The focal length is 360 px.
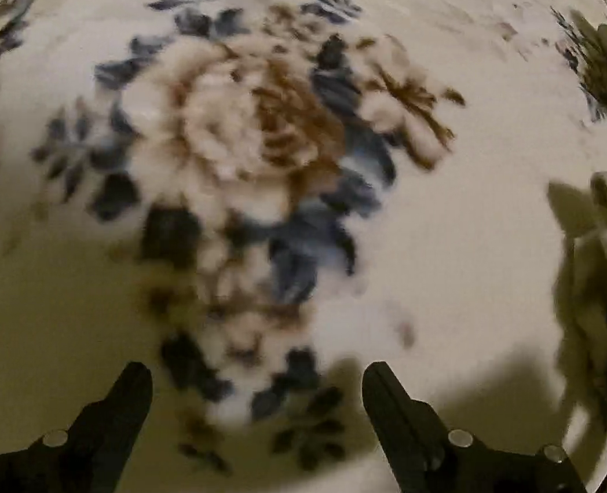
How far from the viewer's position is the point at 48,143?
0.387ft

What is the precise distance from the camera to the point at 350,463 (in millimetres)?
109

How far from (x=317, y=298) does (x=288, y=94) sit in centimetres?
8.5

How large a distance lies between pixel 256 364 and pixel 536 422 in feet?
0.418

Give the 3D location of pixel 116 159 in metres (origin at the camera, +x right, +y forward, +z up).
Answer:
(-0.070, 0.121, 0.035)

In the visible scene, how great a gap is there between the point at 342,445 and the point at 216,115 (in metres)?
0.133

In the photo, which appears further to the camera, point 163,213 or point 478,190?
point 478,190

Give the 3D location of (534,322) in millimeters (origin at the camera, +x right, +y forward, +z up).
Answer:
(103, 131, -31)

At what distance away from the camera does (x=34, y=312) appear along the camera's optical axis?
0.343ft

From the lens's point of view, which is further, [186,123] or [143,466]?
[186,123]

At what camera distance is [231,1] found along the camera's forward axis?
6.15 inches

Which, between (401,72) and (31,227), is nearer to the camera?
(31,227)

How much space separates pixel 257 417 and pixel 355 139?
0.364 ft

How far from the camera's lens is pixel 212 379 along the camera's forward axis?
4.31 inches

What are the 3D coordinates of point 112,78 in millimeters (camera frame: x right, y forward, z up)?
(-82, 131, 78)

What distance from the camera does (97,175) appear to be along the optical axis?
0.118 m

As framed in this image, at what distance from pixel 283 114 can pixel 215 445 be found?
0.128 m

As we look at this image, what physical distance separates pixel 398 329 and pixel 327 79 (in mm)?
109

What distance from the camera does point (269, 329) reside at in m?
0.115

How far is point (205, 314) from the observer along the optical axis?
0.113m

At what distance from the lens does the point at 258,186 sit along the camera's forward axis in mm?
127
